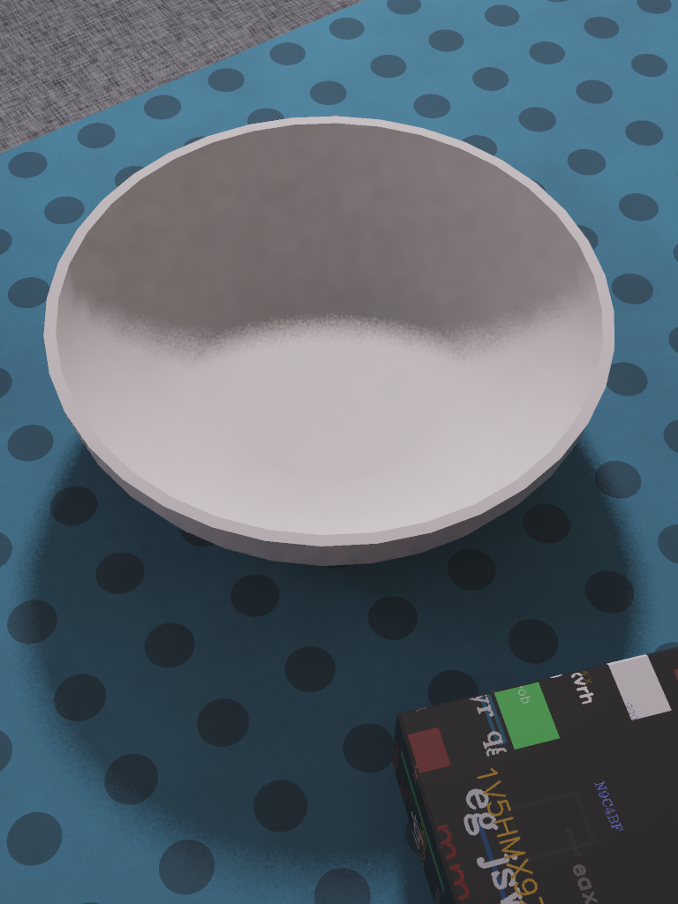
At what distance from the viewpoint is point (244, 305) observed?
393mm

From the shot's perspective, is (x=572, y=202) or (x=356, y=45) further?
(x=356, y=45)

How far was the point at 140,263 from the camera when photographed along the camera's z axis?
379 mm

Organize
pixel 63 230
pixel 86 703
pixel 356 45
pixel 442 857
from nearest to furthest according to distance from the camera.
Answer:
pixel 442 857 → pixel 86 703 → pixel 63 230 → pixel 356 45

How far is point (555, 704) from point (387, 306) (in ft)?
0.469

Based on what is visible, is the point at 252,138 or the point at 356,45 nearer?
the point at 252,138

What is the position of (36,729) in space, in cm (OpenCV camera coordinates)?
(-7.2, 6.6, 32.1)

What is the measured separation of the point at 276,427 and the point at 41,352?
0.246 feet

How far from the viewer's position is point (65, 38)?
69.42 inches

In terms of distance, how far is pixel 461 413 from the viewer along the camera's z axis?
0.372 meters

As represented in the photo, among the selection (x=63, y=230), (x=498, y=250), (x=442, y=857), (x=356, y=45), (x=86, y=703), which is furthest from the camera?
(x=356, y=45)

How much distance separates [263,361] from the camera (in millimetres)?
382

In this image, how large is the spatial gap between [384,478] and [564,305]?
0.222 ft

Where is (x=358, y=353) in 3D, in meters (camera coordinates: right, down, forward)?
(0.006, -0.028, 0.384)

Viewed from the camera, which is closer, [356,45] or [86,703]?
[86,703]

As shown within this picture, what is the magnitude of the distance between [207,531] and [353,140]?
138mm

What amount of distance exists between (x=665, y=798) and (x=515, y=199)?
171 millimetres

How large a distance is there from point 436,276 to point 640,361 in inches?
2.50

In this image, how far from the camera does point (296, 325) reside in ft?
1.281

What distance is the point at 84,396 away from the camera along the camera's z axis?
34.4 cm

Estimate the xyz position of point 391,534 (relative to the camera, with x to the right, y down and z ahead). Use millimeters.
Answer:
(12, 19, 304)

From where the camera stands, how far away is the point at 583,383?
34.4 cm

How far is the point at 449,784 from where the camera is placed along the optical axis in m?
0.284
